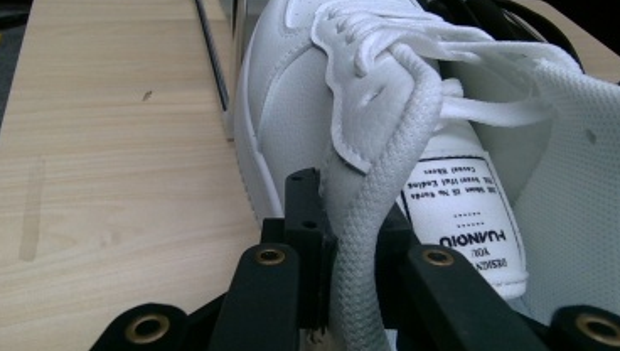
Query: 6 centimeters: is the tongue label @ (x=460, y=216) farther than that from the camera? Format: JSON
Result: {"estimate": true}
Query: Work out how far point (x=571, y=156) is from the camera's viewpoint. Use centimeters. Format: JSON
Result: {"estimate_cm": 9.5}
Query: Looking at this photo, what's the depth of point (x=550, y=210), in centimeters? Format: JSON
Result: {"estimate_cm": 10.0}
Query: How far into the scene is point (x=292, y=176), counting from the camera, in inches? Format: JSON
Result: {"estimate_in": 4.2}
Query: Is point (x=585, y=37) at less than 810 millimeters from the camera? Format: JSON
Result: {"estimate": true}
